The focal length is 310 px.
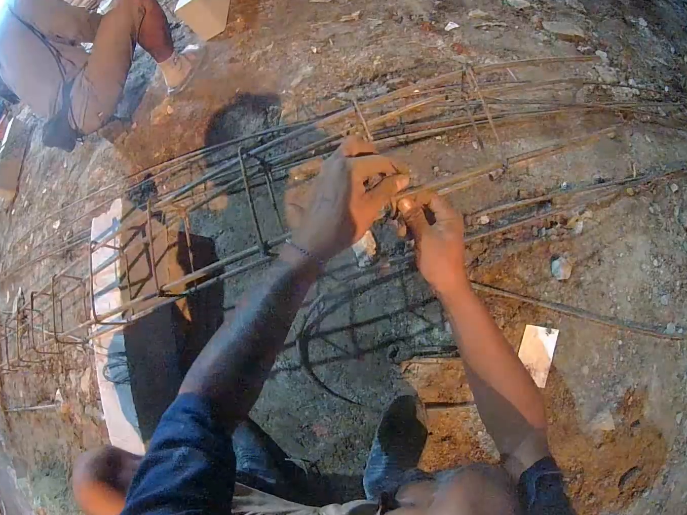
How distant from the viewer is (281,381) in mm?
567

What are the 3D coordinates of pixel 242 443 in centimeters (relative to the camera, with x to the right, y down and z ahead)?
(-20.0, 37.4, 52.3)

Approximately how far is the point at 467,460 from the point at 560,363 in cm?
27.2

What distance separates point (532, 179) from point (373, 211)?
0.496 metres

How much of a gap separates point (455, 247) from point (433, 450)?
0.434 metres

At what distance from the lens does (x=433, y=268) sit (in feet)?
1.097

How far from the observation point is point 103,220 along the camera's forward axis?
1.712 feet

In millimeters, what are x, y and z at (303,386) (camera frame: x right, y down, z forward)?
(-76, 247, 560)

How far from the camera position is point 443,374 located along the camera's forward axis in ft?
1.761

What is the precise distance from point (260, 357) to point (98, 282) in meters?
0.476

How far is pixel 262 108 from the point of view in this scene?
75.6cm

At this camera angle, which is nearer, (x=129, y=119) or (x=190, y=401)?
(x=190, y=401)

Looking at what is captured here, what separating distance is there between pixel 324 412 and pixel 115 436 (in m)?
0.430

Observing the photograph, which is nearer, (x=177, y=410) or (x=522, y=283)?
(x=177, y=410)

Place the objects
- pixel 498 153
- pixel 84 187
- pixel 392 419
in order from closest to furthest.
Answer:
pixel 392 419 < pixel 498 153 < pixel 84 187

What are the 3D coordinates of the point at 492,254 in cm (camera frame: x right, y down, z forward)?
(28.8, -0.7, 55.5)

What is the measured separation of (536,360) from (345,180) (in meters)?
0.517

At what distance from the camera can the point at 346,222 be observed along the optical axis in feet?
0.916

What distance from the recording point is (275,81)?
78.9 cm

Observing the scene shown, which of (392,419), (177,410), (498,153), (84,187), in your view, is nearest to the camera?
(177,410)

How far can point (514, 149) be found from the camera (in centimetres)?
62.0

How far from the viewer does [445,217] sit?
33.1cm

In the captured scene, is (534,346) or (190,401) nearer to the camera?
(190,401)
